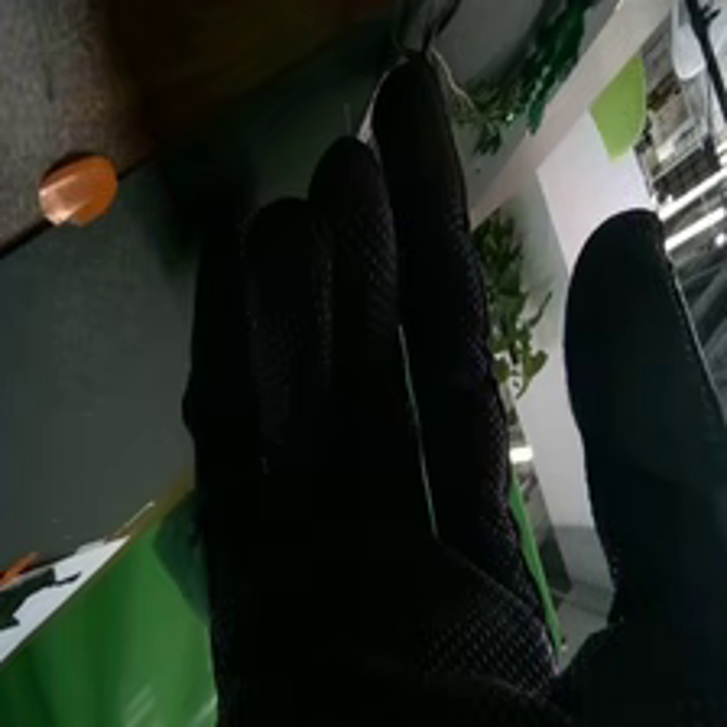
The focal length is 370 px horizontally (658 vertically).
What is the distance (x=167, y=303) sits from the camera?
0.436ft

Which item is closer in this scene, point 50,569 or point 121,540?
point 50,569

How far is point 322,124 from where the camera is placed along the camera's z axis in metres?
0.123

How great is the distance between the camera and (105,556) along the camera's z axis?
354 millimetres

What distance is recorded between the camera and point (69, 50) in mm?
60

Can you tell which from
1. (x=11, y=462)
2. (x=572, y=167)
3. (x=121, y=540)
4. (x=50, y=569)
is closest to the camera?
(x=11, y=462)

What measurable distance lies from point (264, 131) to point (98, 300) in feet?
0.184

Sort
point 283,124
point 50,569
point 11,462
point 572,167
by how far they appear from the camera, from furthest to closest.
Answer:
point 572,167 → point 50,569 → point 11,462 → point 283,124

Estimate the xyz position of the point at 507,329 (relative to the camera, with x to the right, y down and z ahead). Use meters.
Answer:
(1.209, -0.153, 3.143)

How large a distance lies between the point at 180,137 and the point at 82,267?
0.034 metres

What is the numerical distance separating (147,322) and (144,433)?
0.299 feet

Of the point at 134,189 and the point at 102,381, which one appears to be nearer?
the point at 134,189

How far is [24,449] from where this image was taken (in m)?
0.133

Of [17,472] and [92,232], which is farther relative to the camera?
[17,472]

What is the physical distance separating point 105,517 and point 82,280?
20.9 centimetres

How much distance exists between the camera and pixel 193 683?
1.232 metres

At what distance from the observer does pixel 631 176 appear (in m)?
2.857

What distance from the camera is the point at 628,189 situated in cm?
285.1

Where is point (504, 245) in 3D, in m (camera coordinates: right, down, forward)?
(1.157, -0.549, 3.076)

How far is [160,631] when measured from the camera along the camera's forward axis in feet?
4.019

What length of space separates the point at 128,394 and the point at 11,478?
0.135 ft

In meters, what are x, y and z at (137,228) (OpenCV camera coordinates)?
(-0.061, -0.020, 0.097)
